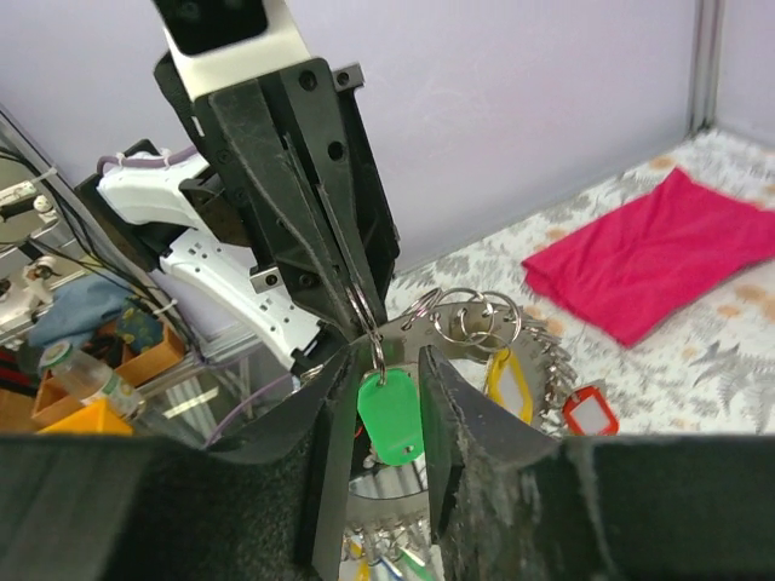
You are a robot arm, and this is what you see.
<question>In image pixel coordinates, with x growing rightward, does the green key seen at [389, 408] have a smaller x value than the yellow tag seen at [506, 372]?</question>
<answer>yes</answer>
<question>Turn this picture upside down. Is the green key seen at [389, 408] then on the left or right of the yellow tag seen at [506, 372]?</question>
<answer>right</answer>
